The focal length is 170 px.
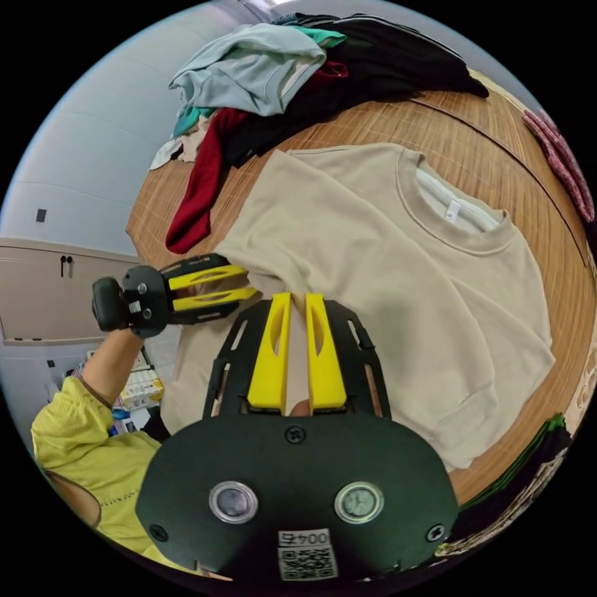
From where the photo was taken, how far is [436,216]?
168 mm

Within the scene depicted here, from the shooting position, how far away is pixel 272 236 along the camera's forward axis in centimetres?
24.3

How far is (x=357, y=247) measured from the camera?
201 millimetres

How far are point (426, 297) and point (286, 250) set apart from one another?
189 millimetres

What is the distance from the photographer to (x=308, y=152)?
9.22 inches

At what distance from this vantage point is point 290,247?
232 millimetres

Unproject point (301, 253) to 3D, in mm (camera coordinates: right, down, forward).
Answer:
(7, -65, 227)

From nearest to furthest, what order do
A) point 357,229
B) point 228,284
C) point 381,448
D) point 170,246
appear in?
1. point 381,448
2. point 357,229
3. point 228,284
4. point 170,246

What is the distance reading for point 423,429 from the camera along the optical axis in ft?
0.493

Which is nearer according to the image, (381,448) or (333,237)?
(381,448)

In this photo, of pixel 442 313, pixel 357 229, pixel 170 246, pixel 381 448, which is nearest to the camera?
pixel 381 448

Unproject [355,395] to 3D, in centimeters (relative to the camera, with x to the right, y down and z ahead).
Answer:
(2.3, 3.7, 6.1)

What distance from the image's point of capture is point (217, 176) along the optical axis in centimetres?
31.3

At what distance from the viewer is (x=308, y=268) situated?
0.221m

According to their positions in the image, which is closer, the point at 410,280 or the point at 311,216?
the point at 410,280

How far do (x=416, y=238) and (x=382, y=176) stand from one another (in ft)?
0.345

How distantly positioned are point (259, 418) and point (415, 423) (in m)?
0.229

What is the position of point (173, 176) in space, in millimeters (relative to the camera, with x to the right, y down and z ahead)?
(-451, -458, 441)

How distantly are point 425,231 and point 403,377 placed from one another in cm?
18.5

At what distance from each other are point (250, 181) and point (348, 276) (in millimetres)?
274

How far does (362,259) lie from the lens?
19.9 cm

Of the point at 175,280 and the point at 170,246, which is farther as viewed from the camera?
the point at 170,246

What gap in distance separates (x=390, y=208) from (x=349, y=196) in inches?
2.31
